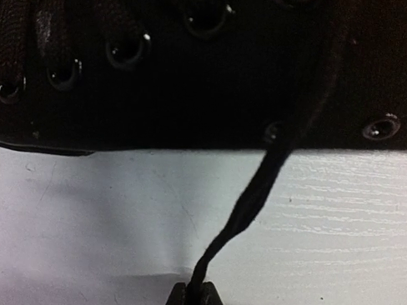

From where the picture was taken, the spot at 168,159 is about 9.6 centimetres away.
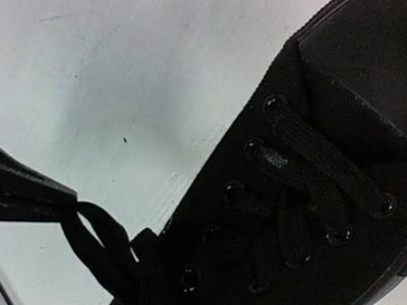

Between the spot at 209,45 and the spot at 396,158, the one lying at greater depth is the spot at 209,45.
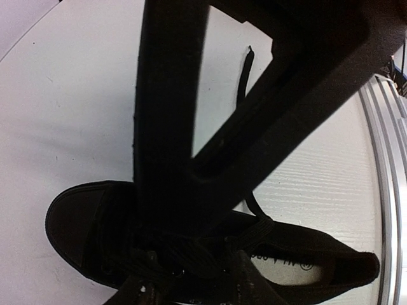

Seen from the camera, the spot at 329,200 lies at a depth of 18.7 centimetres.
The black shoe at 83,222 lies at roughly 13.6 centimetres from the camera.
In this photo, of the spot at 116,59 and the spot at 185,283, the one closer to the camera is the spot at 185,283.
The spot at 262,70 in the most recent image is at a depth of 26.8 centimetres.
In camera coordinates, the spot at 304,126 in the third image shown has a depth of 4.4 centimetres.
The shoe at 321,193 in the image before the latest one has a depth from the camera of 11.5 centimetres.
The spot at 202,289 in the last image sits 11.5 centimetres from the camera.
